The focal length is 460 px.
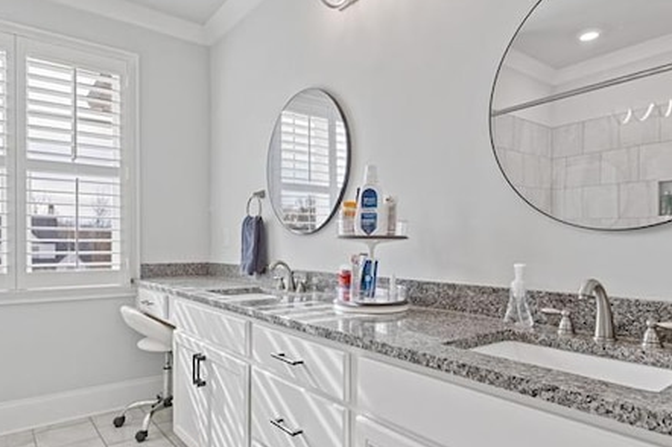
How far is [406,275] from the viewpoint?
6.17 ft

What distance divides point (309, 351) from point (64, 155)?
2395mm

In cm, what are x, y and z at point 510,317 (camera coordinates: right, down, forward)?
(55, 30, 143)

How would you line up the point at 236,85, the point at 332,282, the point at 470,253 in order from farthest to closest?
the point at 236,85 → the point at 332,282 → the point at 470,253

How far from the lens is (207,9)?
3290mm

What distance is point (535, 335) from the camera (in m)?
1.28

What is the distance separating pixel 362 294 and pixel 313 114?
3.59 ft

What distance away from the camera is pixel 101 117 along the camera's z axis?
10.2ft

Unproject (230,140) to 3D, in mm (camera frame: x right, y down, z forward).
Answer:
(-739, -574, 3286)

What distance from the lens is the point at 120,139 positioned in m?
3.18

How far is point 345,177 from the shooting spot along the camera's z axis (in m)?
2.22

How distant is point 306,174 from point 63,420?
2.20 metres

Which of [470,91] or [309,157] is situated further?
[309,157]

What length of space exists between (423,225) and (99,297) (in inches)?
91.5

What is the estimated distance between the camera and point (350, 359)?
127 cm

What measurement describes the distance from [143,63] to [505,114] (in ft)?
8.86

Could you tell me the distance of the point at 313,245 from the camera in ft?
7.97

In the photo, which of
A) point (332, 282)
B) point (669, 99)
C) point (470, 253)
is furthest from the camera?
point (332, 282)

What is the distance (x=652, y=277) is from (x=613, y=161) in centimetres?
33

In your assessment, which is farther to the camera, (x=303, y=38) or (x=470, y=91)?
(x=303, y=38)

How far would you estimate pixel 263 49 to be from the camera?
9.61ft

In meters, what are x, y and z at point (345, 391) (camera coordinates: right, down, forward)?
(0.03, 0.47, 1.27)

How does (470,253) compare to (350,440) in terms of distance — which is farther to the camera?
(470,253)
